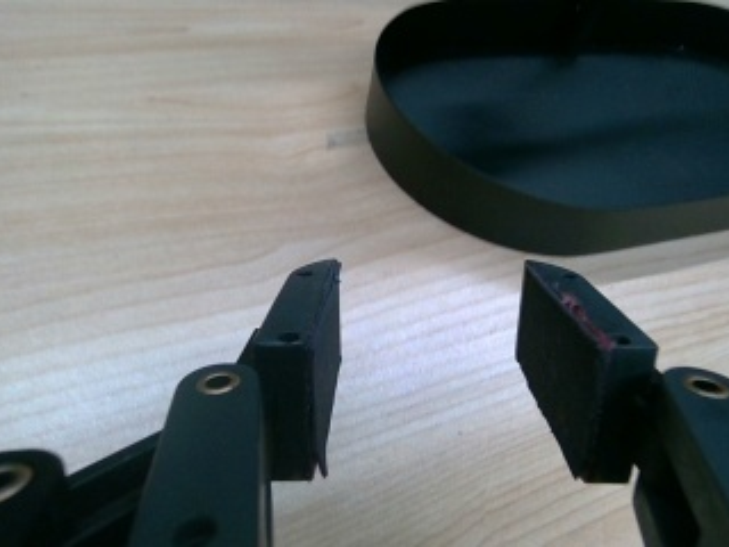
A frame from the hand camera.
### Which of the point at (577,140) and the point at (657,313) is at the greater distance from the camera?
point at (577,140)

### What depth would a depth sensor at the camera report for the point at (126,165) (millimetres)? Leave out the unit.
197

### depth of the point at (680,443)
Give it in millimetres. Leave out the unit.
60

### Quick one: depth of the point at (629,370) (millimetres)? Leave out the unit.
70

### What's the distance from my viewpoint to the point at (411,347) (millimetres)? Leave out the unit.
167

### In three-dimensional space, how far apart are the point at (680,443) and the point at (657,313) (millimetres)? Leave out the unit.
153

